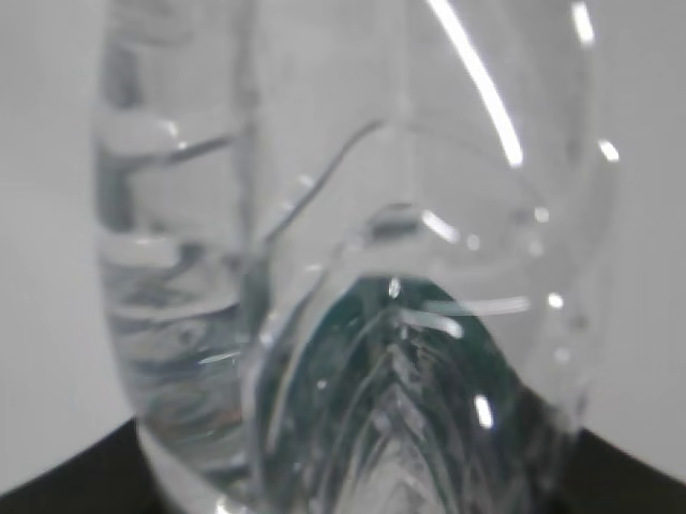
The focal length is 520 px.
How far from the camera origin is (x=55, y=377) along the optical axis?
14.66 inches

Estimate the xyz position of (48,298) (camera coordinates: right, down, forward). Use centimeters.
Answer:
(-20.2, 4.1, 36.1)

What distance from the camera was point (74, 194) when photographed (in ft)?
1.22

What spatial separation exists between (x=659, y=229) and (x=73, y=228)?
375mm

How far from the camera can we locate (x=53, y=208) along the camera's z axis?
357mm

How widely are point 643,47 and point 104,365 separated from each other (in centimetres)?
43.4

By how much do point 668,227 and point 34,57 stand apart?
15.33 inches

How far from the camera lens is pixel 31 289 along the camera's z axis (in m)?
0.35

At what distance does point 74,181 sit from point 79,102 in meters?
0.06

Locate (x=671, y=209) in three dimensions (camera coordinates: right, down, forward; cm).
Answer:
(17.8, -1.6, 29.1)

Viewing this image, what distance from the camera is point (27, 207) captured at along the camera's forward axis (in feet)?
1.11

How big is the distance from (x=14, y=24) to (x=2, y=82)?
0.121 ft

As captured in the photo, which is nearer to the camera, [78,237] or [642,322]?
[642,322]

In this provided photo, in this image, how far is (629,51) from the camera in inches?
12.26

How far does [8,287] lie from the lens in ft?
1.08

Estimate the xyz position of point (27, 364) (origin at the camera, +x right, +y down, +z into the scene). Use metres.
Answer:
(-0.209, 0.083, 0.349)

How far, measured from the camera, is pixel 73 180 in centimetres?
37.2

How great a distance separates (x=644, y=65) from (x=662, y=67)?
0.01 metres

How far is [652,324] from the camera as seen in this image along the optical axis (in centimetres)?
29.4

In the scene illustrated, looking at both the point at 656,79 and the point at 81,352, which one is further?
the point at 81,352

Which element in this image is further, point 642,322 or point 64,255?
point 64,255
